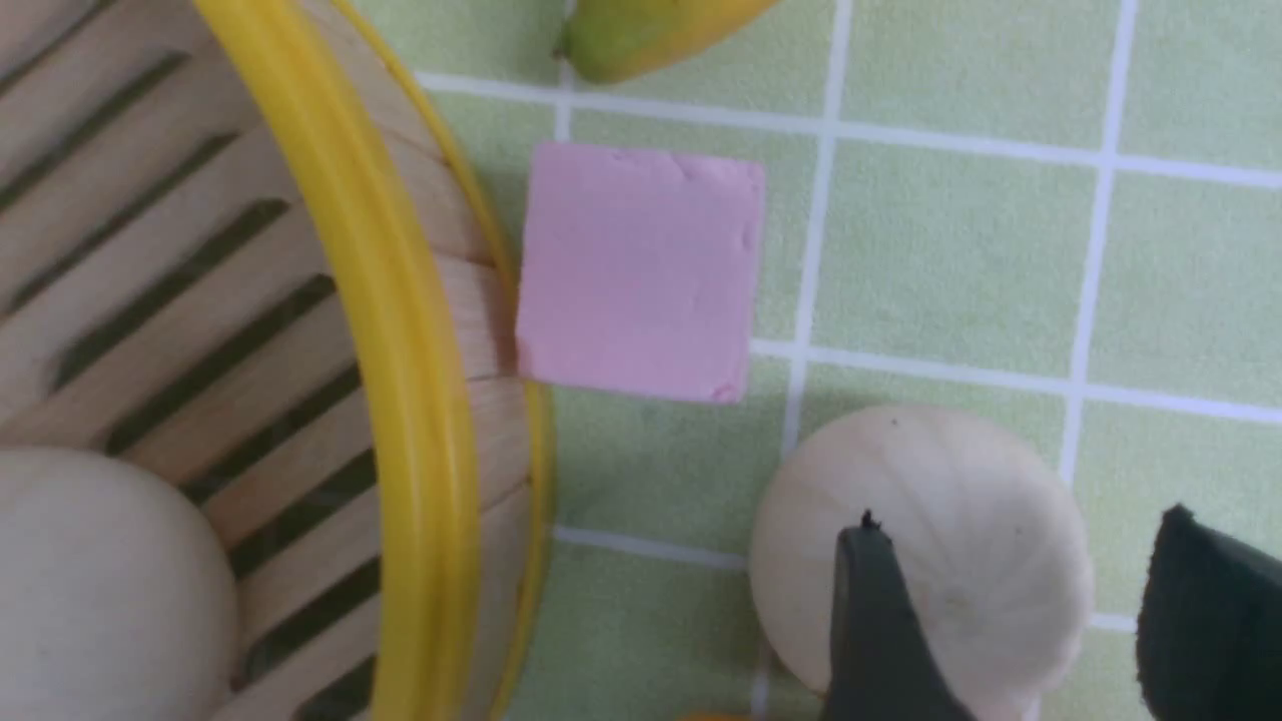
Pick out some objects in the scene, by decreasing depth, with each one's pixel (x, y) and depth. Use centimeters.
1. yellow rimmed wooden basket: [247, 264], 15.7 cm
2. white round object: [990, 543], 14.2 cm
3. pink square block: [639, 277], 13.9 cm
4. white round object: [118, 602], 13.7 cm

